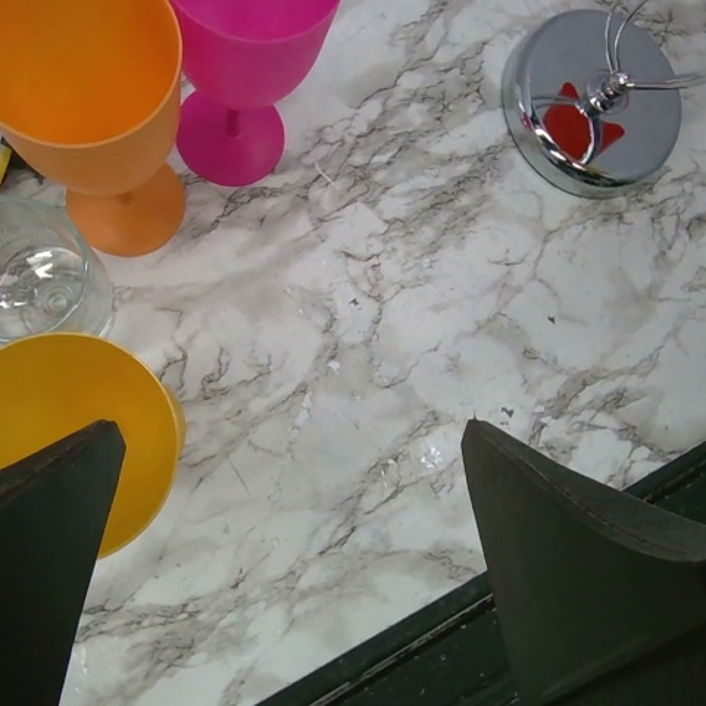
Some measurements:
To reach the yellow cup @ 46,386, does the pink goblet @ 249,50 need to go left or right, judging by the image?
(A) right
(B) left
B
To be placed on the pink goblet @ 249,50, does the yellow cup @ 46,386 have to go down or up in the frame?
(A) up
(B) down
A
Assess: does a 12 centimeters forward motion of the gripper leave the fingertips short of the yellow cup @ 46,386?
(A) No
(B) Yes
A
